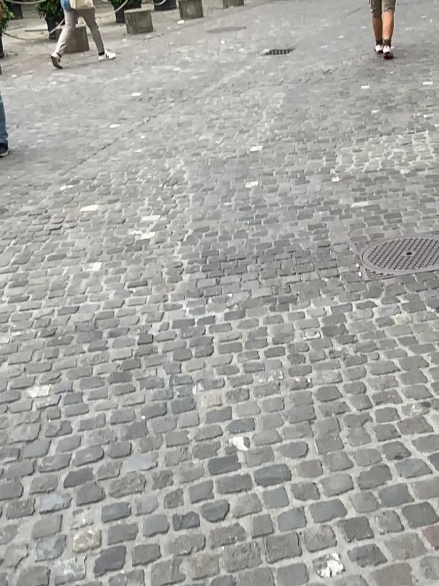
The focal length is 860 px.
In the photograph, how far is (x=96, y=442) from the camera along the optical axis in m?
3.09

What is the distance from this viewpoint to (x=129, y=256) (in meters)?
4.87

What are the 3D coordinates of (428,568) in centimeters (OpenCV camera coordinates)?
(53, 70, 222)

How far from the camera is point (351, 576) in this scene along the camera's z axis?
224 cm

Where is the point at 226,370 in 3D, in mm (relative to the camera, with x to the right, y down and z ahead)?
(29, 304, 3468)

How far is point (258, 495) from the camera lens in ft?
8.68

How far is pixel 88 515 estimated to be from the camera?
2.69 metres

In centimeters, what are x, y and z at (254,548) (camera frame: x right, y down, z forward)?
(10, 70, 242)

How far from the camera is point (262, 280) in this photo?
14.0ft

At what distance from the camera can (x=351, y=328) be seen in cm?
362

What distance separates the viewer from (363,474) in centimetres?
265

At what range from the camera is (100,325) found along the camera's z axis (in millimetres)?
4053
